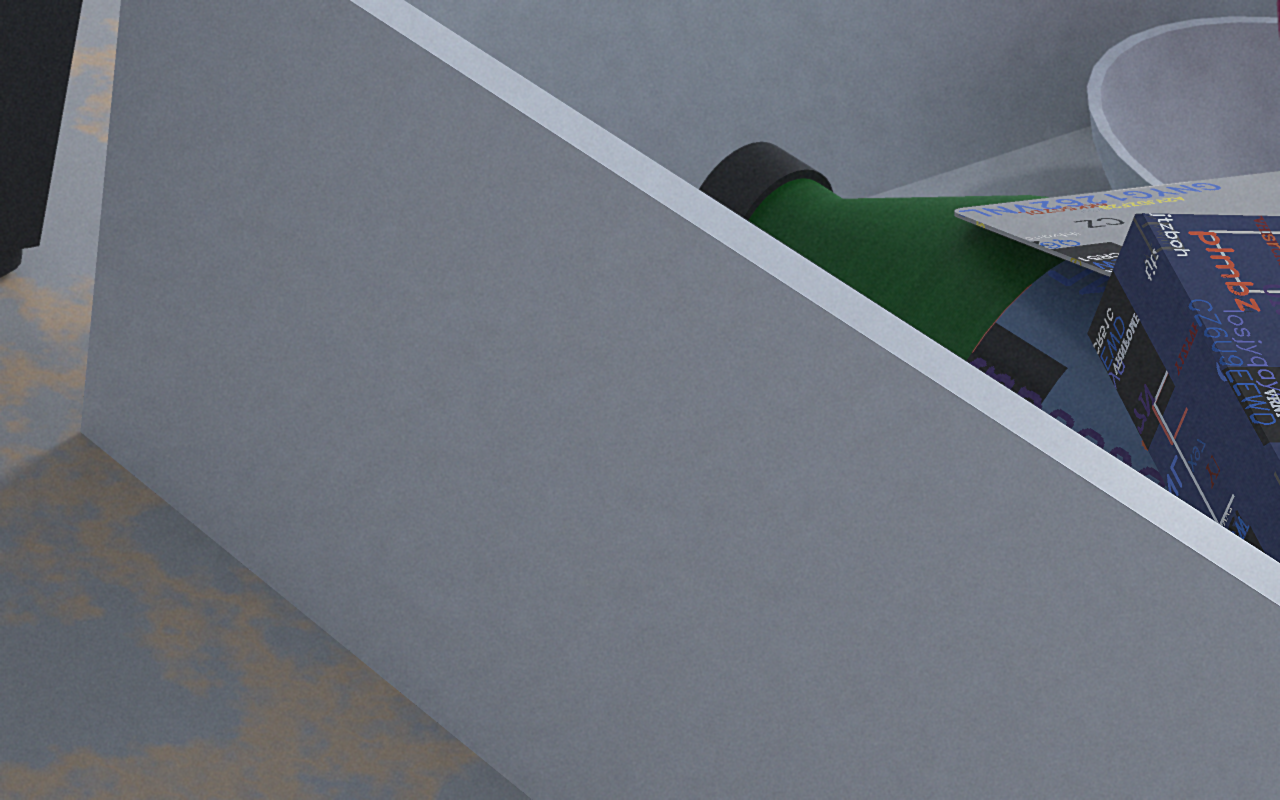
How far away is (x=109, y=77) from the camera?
83.3 centimetres

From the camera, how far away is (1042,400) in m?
0.658

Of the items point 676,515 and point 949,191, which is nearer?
point 676,515

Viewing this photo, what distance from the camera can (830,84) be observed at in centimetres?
80.4

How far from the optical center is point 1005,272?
0.674 metres

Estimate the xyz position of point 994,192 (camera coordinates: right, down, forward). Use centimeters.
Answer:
(8.2, -4.8, 84.8)

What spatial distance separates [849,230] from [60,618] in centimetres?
17.0

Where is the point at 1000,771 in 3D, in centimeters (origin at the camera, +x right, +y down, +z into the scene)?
(5.4, 5.5, 54.3)

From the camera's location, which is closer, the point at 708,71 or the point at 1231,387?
the point at 1231,387

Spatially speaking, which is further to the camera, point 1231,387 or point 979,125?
point 979,125

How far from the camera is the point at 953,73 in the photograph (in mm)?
835

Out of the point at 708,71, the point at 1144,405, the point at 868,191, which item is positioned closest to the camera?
the point at 1144,405

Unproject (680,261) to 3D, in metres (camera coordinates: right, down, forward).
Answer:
(0.006, -0.021, 0.566)

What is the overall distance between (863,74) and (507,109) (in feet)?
0.777

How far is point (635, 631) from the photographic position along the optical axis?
59.7 centimetres

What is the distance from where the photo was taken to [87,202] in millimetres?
782

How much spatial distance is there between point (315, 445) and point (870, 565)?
0.135m

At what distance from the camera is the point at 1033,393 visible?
66.0cm

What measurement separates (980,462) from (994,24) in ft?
1.062

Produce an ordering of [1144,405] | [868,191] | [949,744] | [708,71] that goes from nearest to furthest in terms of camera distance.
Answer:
[949,744] < [1144,405] < [708,71] < [868,191]

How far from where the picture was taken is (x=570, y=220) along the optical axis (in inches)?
22.93

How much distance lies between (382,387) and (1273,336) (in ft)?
0.500

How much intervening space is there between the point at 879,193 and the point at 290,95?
0.239 meters
